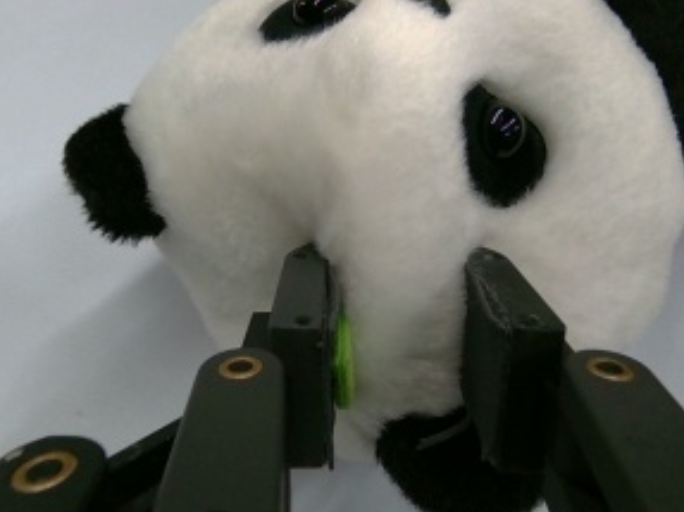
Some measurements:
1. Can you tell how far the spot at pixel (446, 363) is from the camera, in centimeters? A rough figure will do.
Roughly 11 cm.
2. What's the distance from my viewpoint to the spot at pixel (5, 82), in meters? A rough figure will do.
Roughly 0.21 m.
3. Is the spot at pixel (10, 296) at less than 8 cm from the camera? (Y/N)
N.
